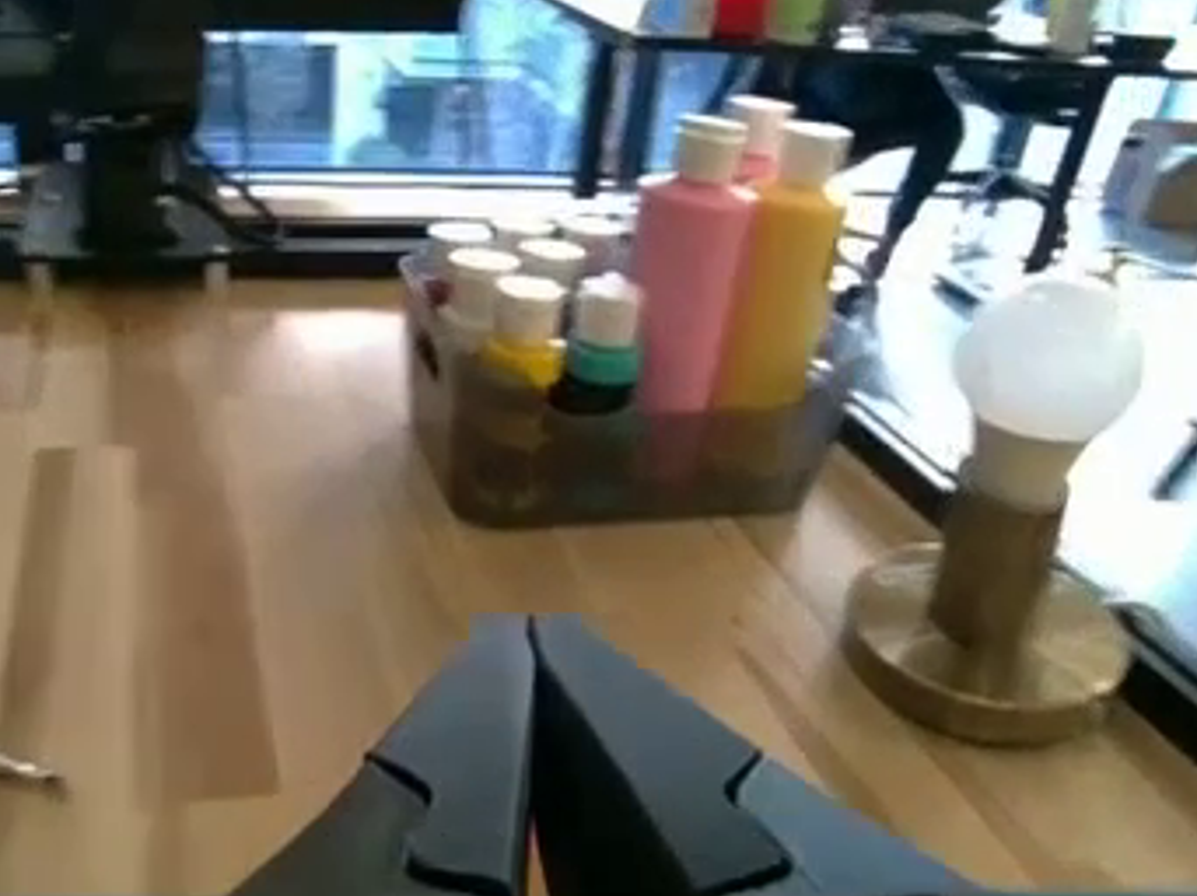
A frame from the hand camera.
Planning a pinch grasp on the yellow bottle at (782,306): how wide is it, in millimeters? Around 40 mm
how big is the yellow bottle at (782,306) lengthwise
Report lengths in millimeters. Around 126 mm
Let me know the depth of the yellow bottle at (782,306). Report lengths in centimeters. Around 49.9 cm
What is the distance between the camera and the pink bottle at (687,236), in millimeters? Around 479 mm
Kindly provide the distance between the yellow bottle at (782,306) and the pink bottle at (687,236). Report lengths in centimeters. Around 5.7 cm
